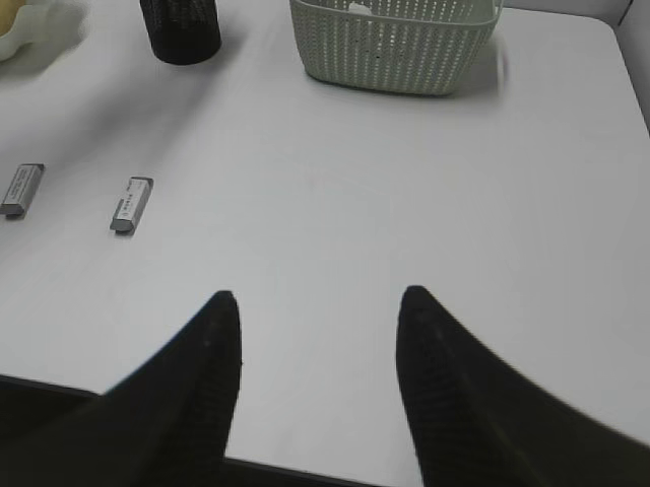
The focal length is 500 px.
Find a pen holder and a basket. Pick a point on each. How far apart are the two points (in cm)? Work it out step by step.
Pen holder: at (181, 25), depth ≈ 50.9 cm
Basket: at (416, 46), depth ≈ 46.3 cm
Offset across the image ≈ 23.4 cm
Depth offset = 50.9 − 46.3 = 4.6 cm
Straight-line distance = √(offset across the image² + depth offset²) = √(23.4² + 4.6²) = 23.8 cm
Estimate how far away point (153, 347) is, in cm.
34.2
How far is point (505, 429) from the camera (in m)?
0.067
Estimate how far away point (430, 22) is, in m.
0.441
